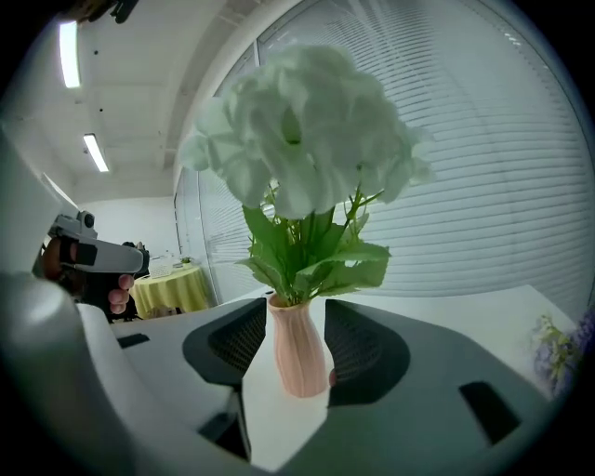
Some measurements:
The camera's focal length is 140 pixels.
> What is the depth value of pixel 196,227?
1359 mm
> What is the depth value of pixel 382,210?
306 mm
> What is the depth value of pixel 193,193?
1347 mm
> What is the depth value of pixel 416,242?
261 mm
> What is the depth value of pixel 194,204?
1338 mm
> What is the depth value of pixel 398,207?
281 mm
